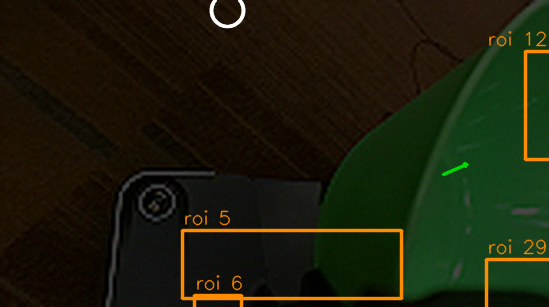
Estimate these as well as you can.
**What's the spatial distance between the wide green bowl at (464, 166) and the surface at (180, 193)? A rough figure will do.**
424 millimetres.

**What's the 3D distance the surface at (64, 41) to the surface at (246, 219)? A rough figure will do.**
668 millimetres.

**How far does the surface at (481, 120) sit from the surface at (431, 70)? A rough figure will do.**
1374 millimetres.

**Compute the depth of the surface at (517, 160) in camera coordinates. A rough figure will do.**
168 millimetres.

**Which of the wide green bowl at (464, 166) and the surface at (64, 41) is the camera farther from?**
The surface at (64, 41).

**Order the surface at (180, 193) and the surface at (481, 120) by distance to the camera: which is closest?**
The surface at (481, 120).

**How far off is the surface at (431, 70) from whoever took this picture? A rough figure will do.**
1355 millimetres.

